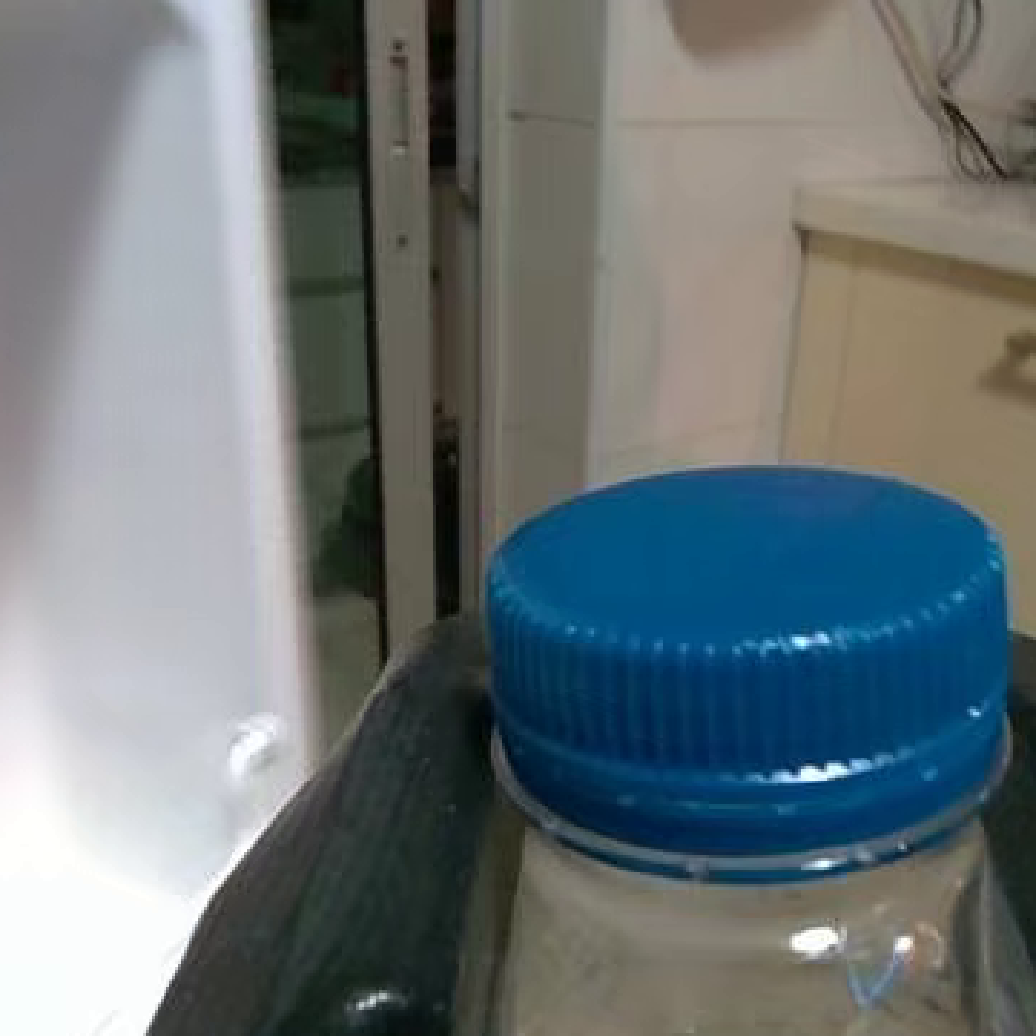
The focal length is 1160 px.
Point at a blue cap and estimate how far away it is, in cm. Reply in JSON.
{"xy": [747, 664], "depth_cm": 5.8}
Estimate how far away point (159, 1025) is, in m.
0.060
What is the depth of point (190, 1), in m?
0.197
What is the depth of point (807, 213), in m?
1.007
